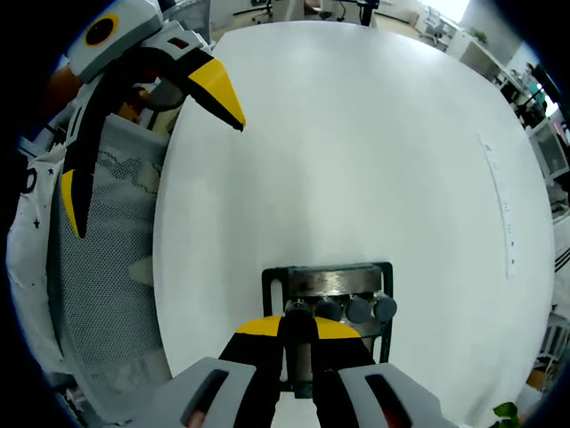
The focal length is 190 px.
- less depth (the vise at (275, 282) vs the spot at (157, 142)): vise at (275, 282)
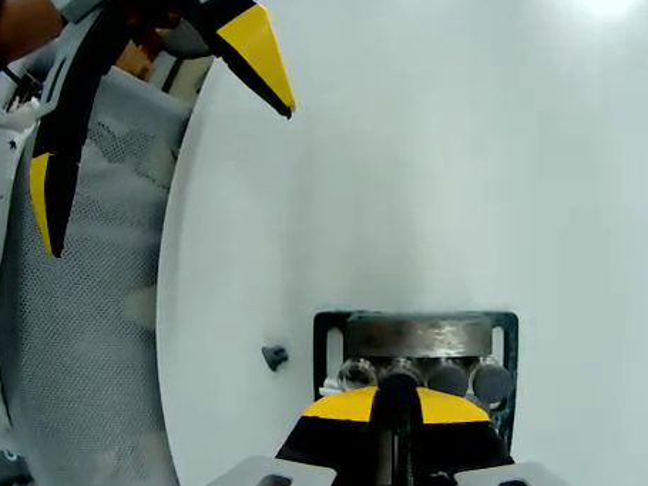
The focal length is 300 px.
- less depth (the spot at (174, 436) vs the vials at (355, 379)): vials at (355, 379)
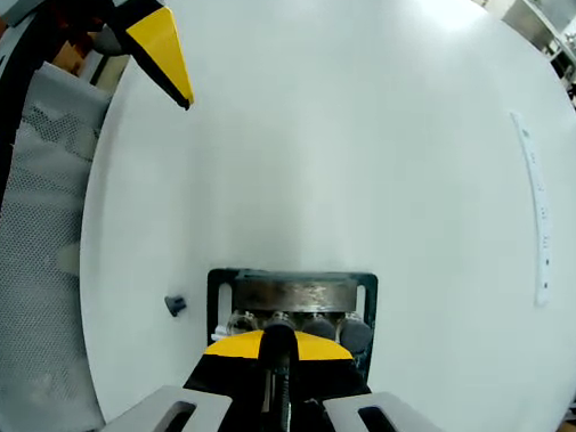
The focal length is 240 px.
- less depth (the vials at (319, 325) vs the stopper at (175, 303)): vials
